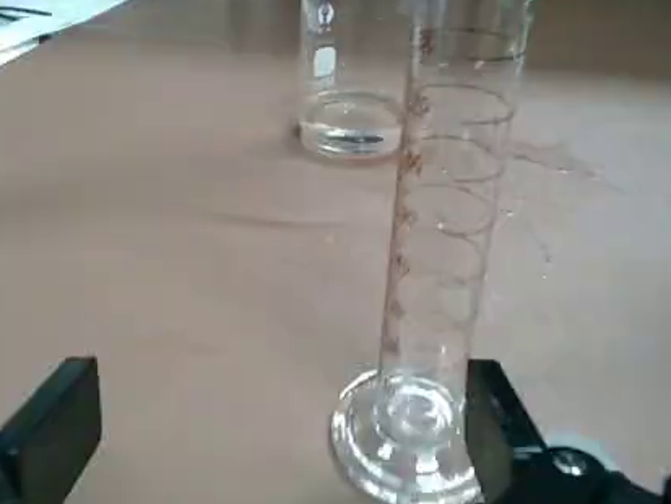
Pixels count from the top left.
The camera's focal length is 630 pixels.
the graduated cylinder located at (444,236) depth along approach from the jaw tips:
2 cm
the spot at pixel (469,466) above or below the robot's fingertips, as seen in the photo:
below
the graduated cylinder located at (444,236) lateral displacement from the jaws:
4 cm right
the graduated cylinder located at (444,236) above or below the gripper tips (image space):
above
